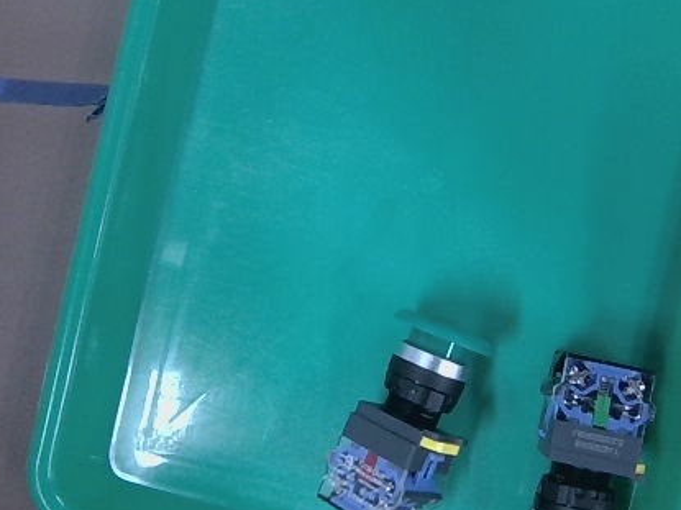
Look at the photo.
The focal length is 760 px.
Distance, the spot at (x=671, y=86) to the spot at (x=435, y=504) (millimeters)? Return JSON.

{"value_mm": 186}

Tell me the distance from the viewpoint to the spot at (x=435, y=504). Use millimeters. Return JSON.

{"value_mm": 289}

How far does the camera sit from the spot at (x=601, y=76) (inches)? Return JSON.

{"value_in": 11.7}

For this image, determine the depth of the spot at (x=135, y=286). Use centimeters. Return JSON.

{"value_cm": 31.5}

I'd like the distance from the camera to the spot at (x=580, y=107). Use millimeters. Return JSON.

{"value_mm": 297}

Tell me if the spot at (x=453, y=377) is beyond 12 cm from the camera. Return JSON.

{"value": true}

